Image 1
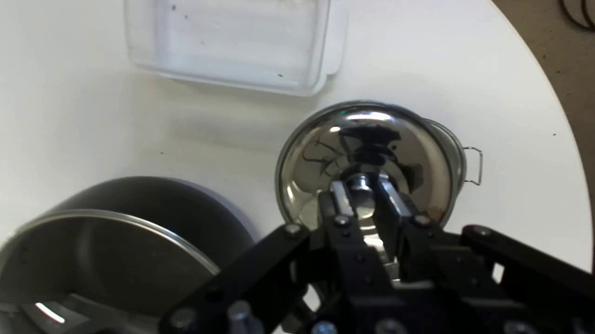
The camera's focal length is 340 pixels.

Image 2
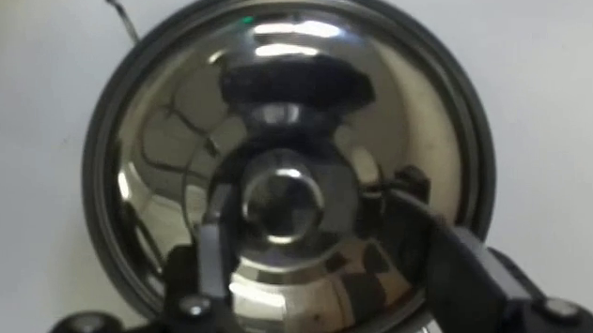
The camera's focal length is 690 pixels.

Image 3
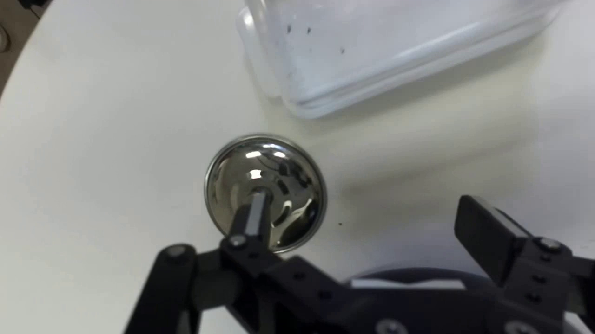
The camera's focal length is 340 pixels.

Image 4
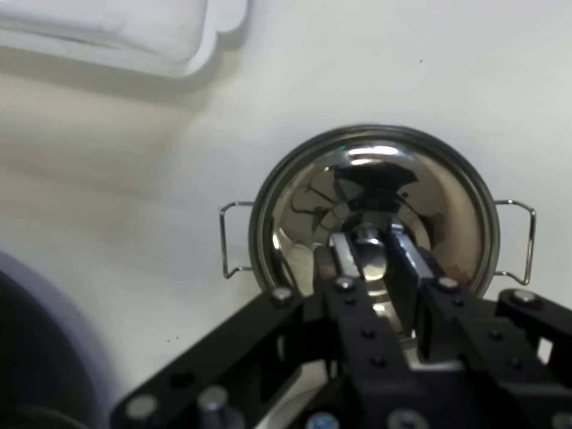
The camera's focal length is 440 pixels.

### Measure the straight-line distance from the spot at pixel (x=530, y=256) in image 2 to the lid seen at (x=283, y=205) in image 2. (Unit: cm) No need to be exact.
The direct distance between the spot at pixel (x=530, y=256) in image 2 and the lid seen at (x=283, y=205) in image 2 works out to 8 cm.

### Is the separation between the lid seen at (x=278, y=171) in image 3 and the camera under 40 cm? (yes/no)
yes

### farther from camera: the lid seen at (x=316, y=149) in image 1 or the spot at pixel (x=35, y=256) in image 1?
Of the lid seen at (x=316, y=149) in image 1 and the spot at pixel (x=35, y=256) in image 1, the camera is farther from the spot at pixel (x=35, y=256) in image 1.

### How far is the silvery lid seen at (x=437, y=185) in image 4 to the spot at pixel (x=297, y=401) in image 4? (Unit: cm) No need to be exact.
Between the silvery lid seen at (x=437, y=185) in image 4 and the spot at pixel (x=297, y=401) in image 4, the distance is 14 cm.

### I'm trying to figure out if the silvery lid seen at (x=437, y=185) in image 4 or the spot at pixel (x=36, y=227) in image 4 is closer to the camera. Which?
In the depth comparison of the silvery lid seen at (x=437, y=185) in image 4 and the spot at pixel (x=36, y=227) in image 4, the closer one is the silvery lid seen at (x=437, y=185) in image 4.

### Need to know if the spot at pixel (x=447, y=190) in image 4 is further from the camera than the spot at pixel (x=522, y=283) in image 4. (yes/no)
no

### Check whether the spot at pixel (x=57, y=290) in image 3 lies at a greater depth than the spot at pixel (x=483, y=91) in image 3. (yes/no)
yes

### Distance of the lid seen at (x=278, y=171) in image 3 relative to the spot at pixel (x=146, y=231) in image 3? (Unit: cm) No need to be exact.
The distance from the spot at pixel (x=146, y=231) in image 3 to the lid seen at (x=278, y=171) in image 3 is 13 cm.

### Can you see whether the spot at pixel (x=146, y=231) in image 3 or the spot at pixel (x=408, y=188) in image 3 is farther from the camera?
Of the spot at pixel (x=146, y=231) in image 3 and the spot at pixel (x=408, y=188) in image 3, the more remote from the camera is the spot at pixel (x=146, y=231) in image 3.

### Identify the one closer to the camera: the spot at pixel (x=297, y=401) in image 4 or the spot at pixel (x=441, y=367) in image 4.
Out of the spot at pixel (x=297, y=401) in image 4 and the spot at pixel (x=441, y=367) in image 4, closest to the camera is the spot at pixel (x=441, y=367) in image 4.

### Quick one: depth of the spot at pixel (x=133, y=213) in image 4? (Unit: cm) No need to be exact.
The spot at pixel (x=133, y=213) in image 4 is at a depth of 23 cm.

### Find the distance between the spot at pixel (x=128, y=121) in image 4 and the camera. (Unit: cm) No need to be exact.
The distance between the lens and the spot at pixel (x=128, y=121) in image 4 is 22 cm.

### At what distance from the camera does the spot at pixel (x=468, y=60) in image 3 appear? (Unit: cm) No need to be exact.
From where the picture was taken, the spot at pixel (x=468, y=60) in image 3 is about 21 cm away.

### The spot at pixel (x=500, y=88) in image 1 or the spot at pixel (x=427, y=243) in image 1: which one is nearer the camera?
Comparing how far the spot at pixel (x=500, y=88) in image 1 and the spot at pixel (x=427, y=243) in image 1 are from the camera, the nearer is the spot at pixel (x=427, y=243) in image 1.

